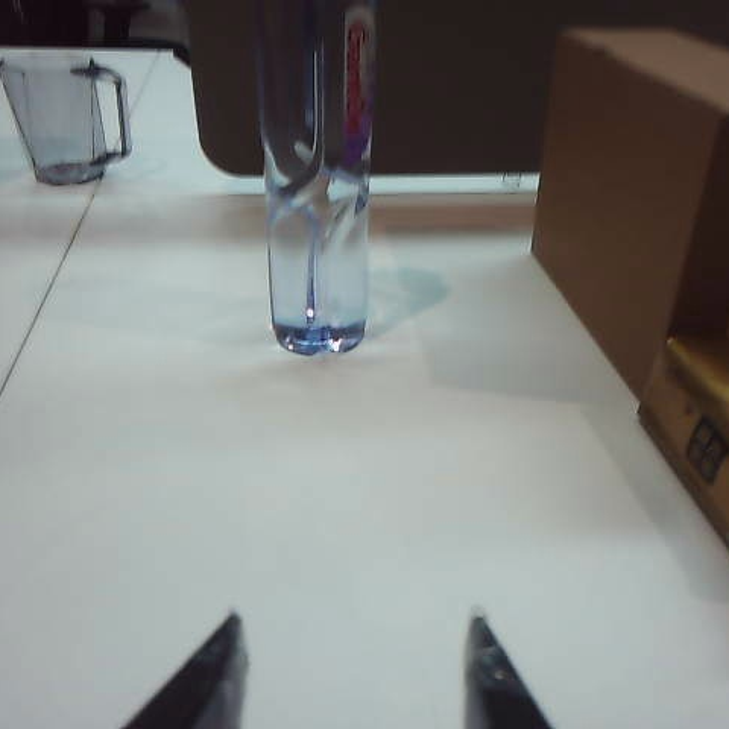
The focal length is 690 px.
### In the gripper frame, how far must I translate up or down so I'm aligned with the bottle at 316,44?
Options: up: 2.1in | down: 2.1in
up: 2.1in

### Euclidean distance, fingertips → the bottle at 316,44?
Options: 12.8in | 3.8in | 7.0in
12.8in

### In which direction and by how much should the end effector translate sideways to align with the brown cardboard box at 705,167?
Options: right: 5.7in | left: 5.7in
right: 5.7in

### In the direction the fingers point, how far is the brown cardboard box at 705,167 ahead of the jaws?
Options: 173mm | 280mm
280mm

